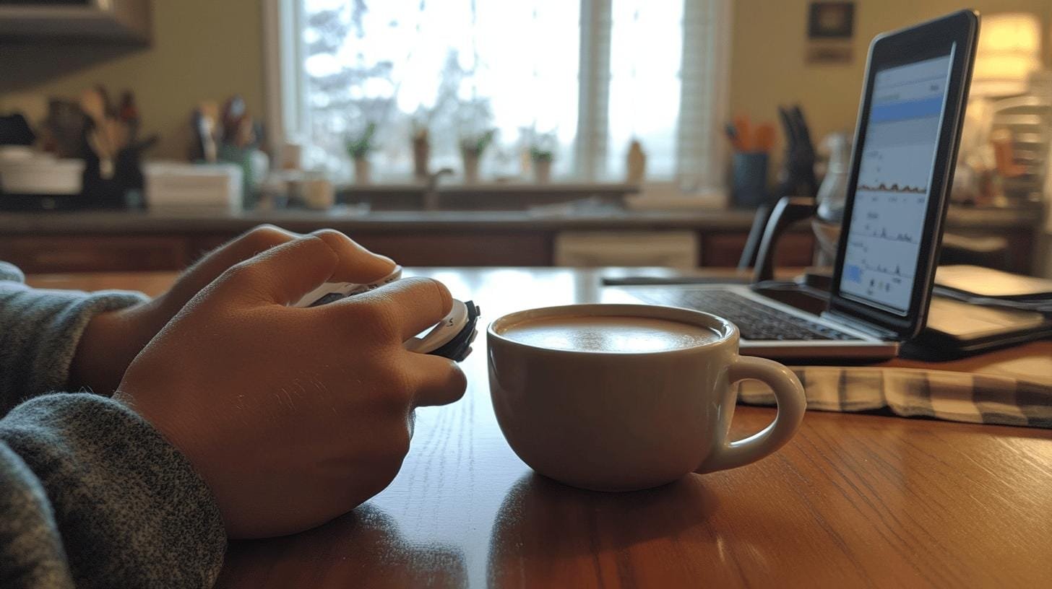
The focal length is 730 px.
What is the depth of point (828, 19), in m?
2.797
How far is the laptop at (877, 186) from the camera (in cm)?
62.5
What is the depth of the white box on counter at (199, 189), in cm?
237.1
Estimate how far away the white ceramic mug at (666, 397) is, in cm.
35.8
